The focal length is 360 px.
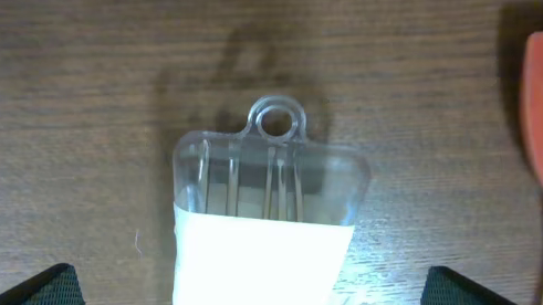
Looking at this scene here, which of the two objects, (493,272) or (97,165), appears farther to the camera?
(493,272)

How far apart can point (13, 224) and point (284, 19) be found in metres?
0.15

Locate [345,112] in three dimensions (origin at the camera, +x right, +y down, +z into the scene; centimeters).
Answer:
(3.1, -1.7, 15.5)

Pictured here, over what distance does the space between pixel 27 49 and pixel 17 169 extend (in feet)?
0.17

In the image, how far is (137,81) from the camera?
0.14 m

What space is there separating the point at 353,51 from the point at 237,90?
0.05 meters

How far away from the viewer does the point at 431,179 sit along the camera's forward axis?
0.17m

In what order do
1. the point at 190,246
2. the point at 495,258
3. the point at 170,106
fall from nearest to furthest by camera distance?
the point at 190,246
the point at 170,106
the point at 495,258

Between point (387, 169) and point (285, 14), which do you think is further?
point (387, 169)

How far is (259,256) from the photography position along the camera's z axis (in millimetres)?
125

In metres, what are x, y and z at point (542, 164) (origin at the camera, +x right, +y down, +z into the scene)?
(0.112, 0.005, 0.156)

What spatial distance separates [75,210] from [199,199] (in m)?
0.07

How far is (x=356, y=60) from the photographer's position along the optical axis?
0.490 ft

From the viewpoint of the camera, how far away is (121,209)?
6.16 inches

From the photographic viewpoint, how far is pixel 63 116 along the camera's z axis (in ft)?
0.47

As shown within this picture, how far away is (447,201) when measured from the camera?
0.17 meters

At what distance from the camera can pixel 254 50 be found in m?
0.14

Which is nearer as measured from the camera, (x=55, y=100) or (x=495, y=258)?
(x=55, y=100)

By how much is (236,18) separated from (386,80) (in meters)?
0.07

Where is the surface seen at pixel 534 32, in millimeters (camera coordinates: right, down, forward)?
(108, -50, 154)

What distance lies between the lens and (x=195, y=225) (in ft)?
0.41

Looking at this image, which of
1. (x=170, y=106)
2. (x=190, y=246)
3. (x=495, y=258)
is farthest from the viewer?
(x=495, y=258)

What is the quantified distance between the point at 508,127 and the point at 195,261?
0.15 m
